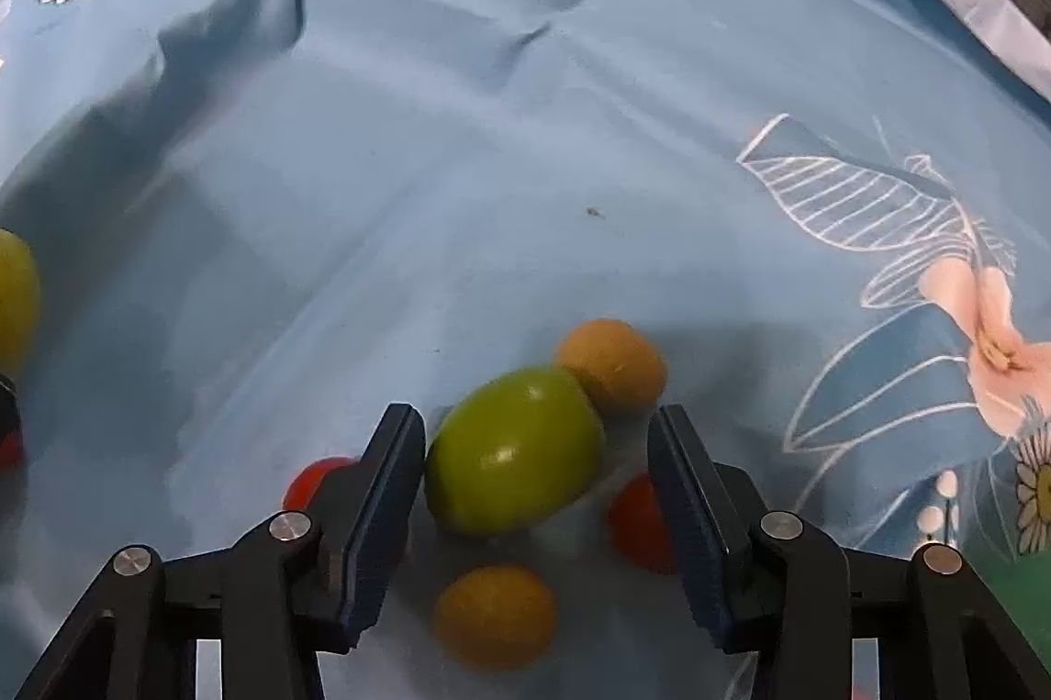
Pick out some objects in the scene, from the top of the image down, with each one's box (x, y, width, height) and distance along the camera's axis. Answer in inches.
1. small orange-brown fruit: [554, 318, 113, 99], 5.3 in
2. red cherry tomato: [283, 457, 71, 54], 4.3 in
3. red cherry tomato: [608, 473, 68, 102], 4.7 in
4. small orange-brown fruit: [432, 566, 124, 106], 3.9 in

